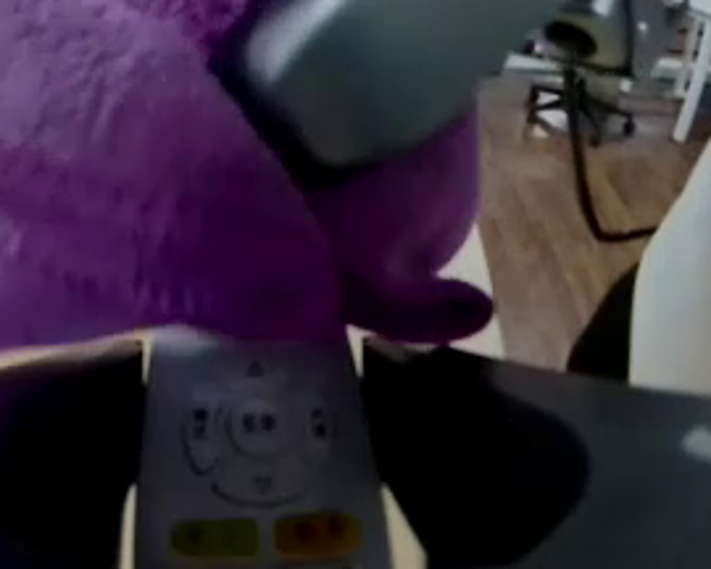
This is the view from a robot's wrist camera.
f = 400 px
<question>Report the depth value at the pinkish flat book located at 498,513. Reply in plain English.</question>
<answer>I can't spot any pinkish flat book.</answer>
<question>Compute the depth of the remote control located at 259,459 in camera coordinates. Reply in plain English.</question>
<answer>About 71mm.</answer>
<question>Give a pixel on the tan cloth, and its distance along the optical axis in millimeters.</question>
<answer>I don't see the tan cloth anywhere in the frame.</answer>
